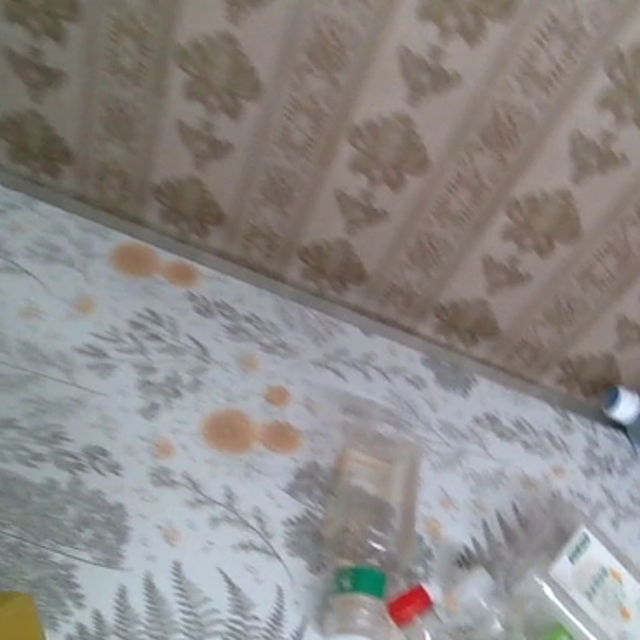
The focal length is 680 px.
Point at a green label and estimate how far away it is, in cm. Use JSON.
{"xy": [350, 580], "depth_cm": 44.8}
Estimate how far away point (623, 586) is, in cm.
51.8
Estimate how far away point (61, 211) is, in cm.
59.0
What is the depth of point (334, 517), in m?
0.486
